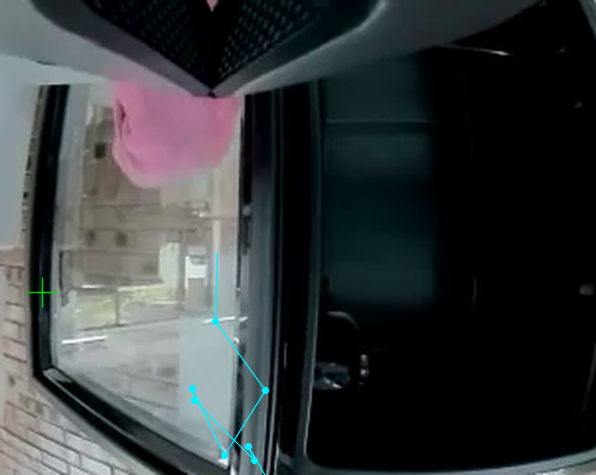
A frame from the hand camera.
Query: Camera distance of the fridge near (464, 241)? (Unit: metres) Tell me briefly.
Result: Around 0.531 m.
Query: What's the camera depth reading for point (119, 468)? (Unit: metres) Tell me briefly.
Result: Roughly 0.579 m.
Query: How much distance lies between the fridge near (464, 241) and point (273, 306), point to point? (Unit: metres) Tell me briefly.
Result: Estimated: 0.481 m.
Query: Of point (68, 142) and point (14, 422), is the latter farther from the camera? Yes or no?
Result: Yes.
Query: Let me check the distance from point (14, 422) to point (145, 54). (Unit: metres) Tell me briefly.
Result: That's roughly 1.221 m.
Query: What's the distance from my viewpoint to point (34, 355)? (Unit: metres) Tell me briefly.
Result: Somewhere near 0.283 m.
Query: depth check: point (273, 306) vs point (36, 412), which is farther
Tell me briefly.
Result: Point (36, 412) sits farther back.
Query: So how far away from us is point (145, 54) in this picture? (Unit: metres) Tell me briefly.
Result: Depth: 0.067 m.
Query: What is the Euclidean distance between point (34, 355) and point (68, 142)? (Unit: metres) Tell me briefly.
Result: My estimate is 0.308 m.
